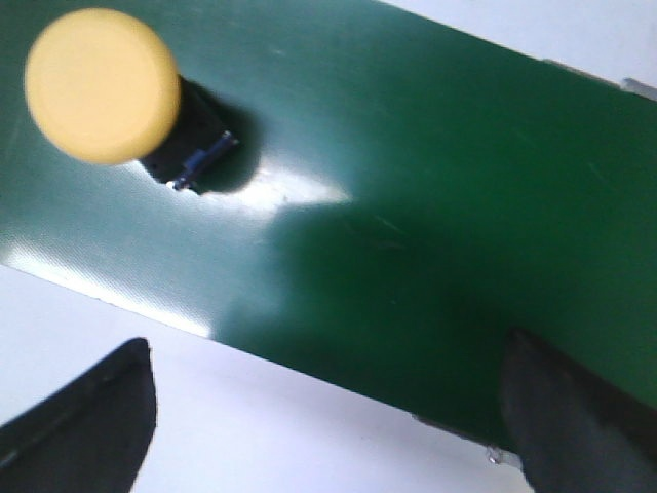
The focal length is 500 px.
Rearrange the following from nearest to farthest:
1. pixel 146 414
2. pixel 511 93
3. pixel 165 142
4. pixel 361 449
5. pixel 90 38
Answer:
pixel 146 414 < pixel 90 38 < pixel 165 142 < pixel 511 93 < pixel 361 449

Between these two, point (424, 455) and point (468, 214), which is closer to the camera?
point (468, 214)

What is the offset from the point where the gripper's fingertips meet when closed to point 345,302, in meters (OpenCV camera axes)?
(0.005, -0.004, 0.089)

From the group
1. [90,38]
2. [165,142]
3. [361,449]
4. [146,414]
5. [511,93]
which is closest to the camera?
[146,414]

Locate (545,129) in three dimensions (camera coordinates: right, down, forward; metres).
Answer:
(0.086, -0.042, 0.203)

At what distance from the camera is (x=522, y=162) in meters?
0.20

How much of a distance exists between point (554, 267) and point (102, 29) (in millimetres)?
181

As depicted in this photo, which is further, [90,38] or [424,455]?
[424,455]

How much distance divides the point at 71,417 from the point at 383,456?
22.6 cm

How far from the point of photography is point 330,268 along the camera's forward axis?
20.6 centimetres

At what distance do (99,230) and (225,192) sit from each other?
5.3cm

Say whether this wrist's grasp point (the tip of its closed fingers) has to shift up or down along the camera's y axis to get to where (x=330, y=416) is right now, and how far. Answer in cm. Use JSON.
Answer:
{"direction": "down", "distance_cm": 6.7}

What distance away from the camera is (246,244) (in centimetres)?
20.5

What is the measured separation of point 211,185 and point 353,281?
0.07 metres

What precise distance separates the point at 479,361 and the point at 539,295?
0.04m

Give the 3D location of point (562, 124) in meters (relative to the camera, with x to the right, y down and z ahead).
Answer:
(0.092, -0.044, 0.203)

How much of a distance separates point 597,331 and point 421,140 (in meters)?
0.11

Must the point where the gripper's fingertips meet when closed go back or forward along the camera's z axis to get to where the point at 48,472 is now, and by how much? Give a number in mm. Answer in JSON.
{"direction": "back", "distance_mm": 44}

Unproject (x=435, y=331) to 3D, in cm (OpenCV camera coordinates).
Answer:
(4.3, 3.9, 20.6)

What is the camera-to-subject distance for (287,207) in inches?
8.06

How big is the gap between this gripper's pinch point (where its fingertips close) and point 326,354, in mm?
91

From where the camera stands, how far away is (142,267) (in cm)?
20.5

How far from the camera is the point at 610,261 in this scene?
0.673ft

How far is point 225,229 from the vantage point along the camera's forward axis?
20.5 centimetres

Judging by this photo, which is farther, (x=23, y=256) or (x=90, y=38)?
(x=23, y=256)

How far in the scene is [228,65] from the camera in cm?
20.2

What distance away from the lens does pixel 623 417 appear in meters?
0.08
